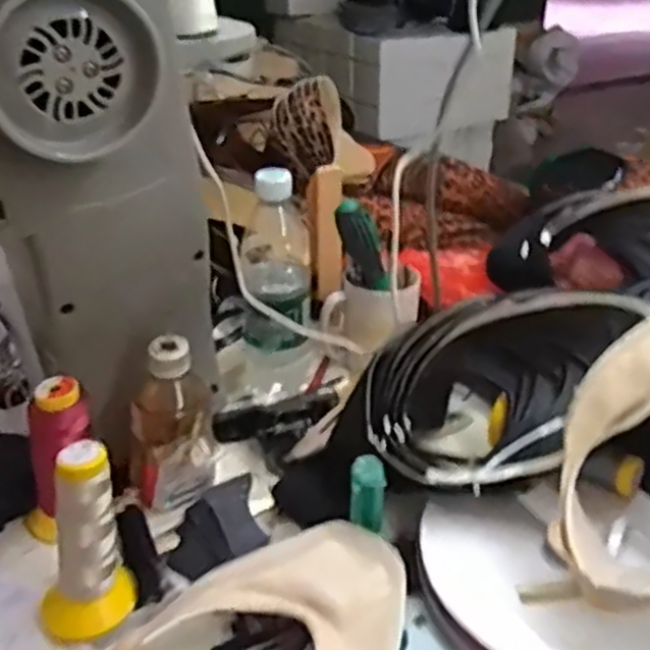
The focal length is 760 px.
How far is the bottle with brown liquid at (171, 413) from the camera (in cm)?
60.9
